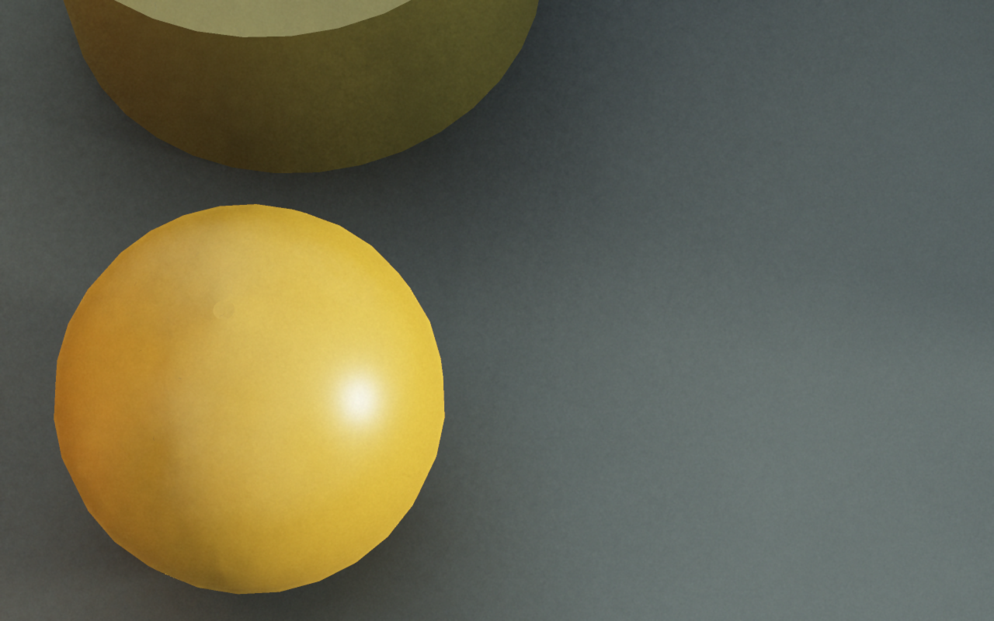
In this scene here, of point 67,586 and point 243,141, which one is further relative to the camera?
point 243,141

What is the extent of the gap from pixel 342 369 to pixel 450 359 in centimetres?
6.9

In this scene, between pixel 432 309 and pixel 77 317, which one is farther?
pixel 432 309

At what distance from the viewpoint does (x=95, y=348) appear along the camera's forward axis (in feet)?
1.21

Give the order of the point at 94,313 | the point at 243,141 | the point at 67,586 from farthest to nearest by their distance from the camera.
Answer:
the point at 243,141 > the point at 67,586 > the point at 94,313

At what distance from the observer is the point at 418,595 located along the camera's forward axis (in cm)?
41.0

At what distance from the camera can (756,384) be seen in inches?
16.82

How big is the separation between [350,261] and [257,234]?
0.02 meters

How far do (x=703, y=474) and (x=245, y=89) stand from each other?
0.365 ft

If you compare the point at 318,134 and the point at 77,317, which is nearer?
the point at 77,317

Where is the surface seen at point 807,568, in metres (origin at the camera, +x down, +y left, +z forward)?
(0.046, -0.056, 0.410)

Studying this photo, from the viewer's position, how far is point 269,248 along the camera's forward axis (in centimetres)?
37.1

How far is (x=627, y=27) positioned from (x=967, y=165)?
74 mm

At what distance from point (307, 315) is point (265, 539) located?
0.121 feet

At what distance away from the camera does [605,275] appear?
0.44 m

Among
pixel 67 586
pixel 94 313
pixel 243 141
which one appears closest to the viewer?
pixel 94 313

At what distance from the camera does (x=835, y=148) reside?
450mm

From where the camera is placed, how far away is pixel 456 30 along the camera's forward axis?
1.410 ft

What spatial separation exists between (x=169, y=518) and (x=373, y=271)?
2.08 inches

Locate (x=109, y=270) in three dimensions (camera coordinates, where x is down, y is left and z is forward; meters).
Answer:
(-0.007, 0.065, 0.381)

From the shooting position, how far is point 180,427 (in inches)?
14.18

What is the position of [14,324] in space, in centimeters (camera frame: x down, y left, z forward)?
(0.3, 9.3, 43.8)

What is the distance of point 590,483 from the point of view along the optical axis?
0.42 m
